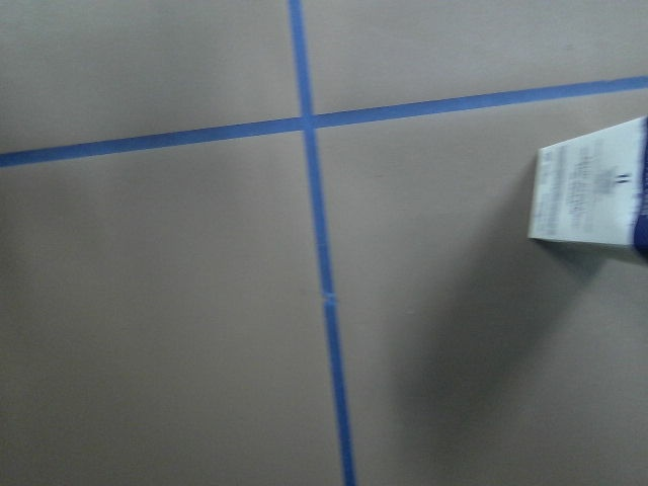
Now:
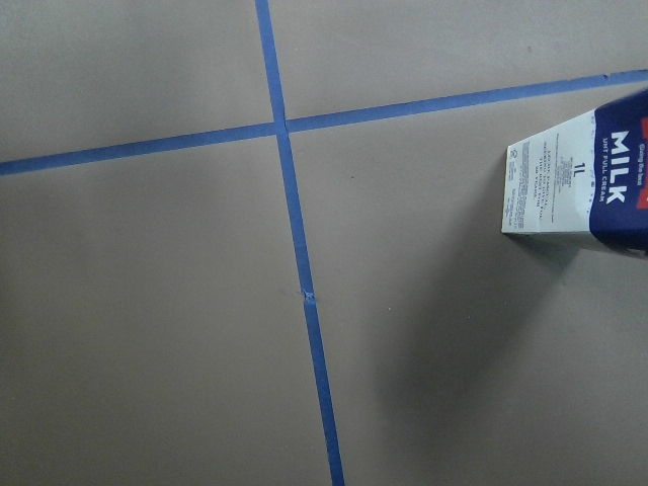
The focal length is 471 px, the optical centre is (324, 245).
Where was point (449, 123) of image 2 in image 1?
[481, 122]
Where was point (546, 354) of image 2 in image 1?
[568, 364]
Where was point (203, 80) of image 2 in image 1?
[228, 70]
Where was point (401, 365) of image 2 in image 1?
[420, 369]
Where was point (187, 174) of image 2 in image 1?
[209, 168]
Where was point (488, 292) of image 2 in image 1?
[513, 298]
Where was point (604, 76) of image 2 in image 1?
[646, 78]
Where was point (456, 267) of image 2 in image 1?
[481, 272]
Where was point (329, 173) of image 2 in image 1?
[355, 171]
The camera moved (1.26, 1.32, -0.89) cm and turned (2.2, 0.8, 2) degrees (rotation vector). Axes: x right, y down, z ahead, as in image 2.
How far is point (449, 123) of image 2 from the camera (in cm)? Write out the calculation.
Match in image 1: (481, 122)
Lens distortion: small
Corrected for the turn = (481, 122) rotated by (-2.2, -0.8, -2) degrees = (468, 136)
Shift in x = 468 - 449 = 19 px
Pixels from centre = 468 - 324 = 144 px
Depth = (focal length · move right - pixels from centre · move ahead) / shift = (471 · 1.26 - 144 · (-0.89)) / 19 = (593.46 - (-128.16)) / 19 = 721.62 / 19 = 38.0 cm
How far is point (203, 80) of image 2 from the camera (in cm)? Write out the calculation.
Match in image 1: (228, 70)
Lens distortion: small
Corrected for the turn = (228, 70) rotated by (-2.2, -0.8, -2) degrees = (217, 93)
Shift in x = 217 - 203 = 14 px
Pixels from centre = 217 - 324 = -107 px
Depth = (focal length · move right - pixels from centre · move ahead) / shift = (471 · 1.26 - (-107) · (-0.89)) / 14 = (593.46 - 95.23) / 14 = 498.23 / 14 = 35.6 cm
